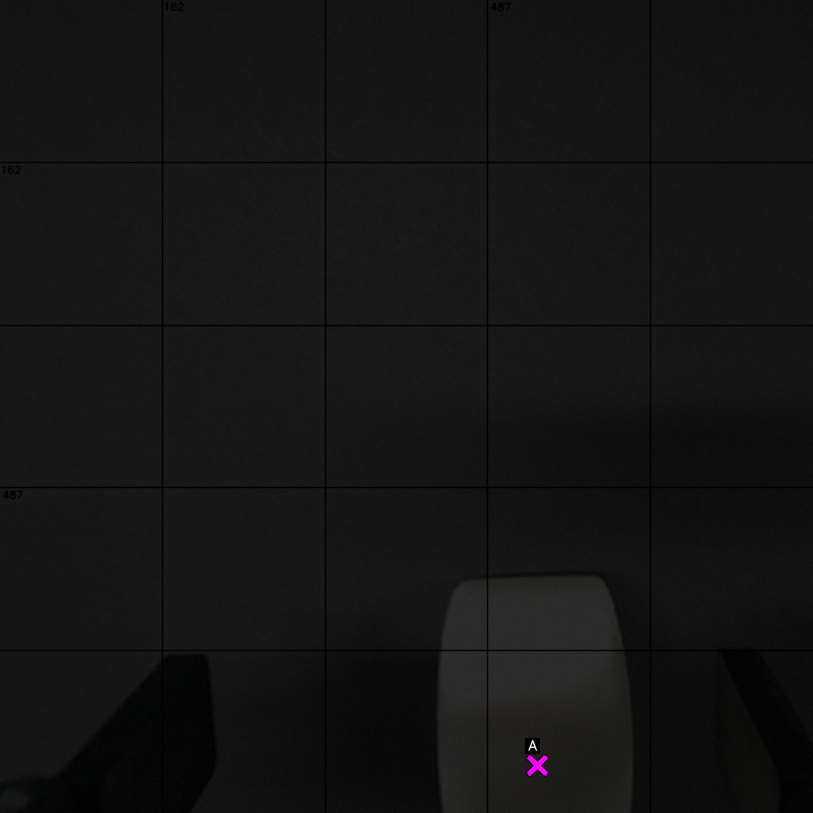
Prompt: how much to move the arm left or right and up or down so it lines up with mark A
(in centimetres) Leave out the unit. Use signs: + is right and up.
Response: [1.3, -0.5]

